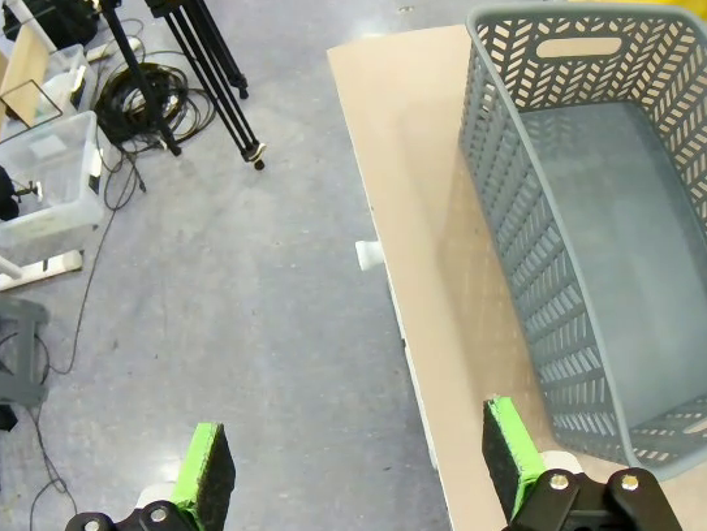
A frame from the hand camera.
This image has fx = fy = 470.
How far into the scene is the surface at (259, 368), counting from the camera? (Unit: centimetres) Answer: 120
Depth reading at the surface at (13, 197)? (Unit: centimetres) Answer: 138
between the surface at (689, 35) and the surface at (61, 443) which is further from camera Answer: surface at (61, 443)
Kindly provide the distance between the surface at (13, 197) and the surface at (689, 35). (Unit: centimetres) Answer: 186
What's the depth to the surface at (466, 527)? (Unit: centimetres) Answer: 29
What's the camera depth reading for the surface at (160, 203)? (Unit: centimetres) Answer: 139
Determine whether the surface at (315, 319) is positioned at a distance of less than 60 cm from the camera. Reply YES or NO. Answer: NO
